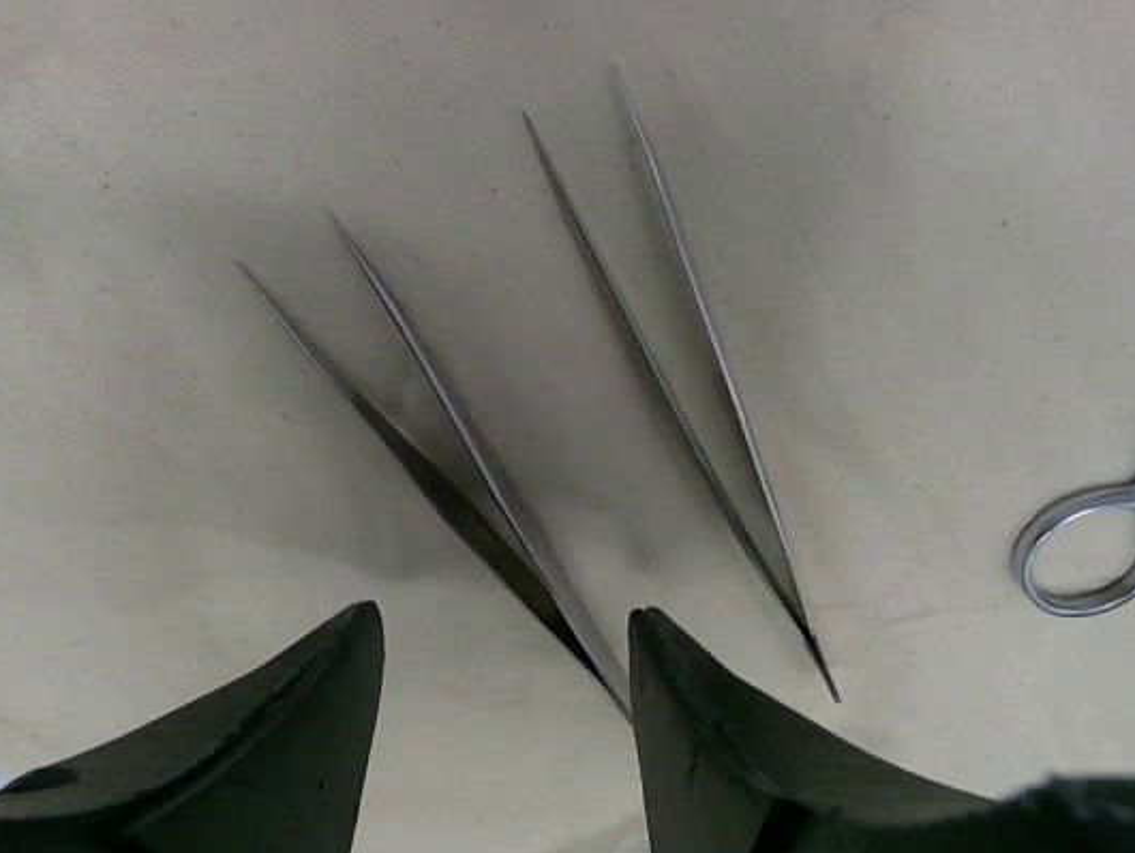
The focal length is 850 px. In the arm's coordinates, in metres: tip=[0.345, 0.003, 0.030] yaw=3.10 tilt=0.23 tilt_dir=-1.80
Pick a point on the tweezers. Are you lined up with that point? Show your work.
Tweezers: at (784, 588)
Going straight down, the gripper lands at: (507, 577)
Offset right in the picture: about 0.054 m
Offset up in the picture: about -0.006 m
Picture right, in the arm's axes = (cos(yaw), sin(yaw)) = (cos(3.10), sin(3.10)) = (-0.999, 0.042)
Picture up, in the arm's axes = (-sin(yaw), cos(yaw)) = (-0.042, -0.999)
Move = offset right * picture right + offset up * picture up = 0.054 * (-0.999, 0.042) + (-0.006) * (-0.042, -0.999) = (-0.054, 0.008) m
Target = tip + move = (0.345, 0.003) + (-0.054, 0.008) = (0.291, 0.011) m
Distance to move = sqrt((-0.054)^2 + 0.008^2) = 0.055 m
Lined up (within 0.02 m)? 0.055 >= 0.02, so no
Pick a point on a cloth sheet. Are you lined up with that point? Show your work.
Cloth sheet: at (118, 498)
Going straight down, the gripper lands at: (507, 577)
Offset right in the picture: about -0.067 m
Offset up in the picture: about 0.020 m
Picture right, in the arm's axes = (cos(yaw), sin(yaw)) = (cos(3.10), sin(3.10)) = (-0.999, 0.042)
Picture up, in the arm's axes = (-sin(yaw), cos(yaw)) = (-0.042, -0.999)
Move = offset right * picture right + offset up * picture up = -0.067 * (-0.999, 0.042) + 0.020 * (-0.042, -0.999) = (0.066, -0.023) m
Target = tip + move = (0.345, 0.003) + (0.066, -0.023) = (0.411, -0.020) m
Distance to move = sqrt(0.066^2 + (-0.023)^2) = 0.070 m
Lined up (within 0.02 m)? 0.070 >= 0.02, so no
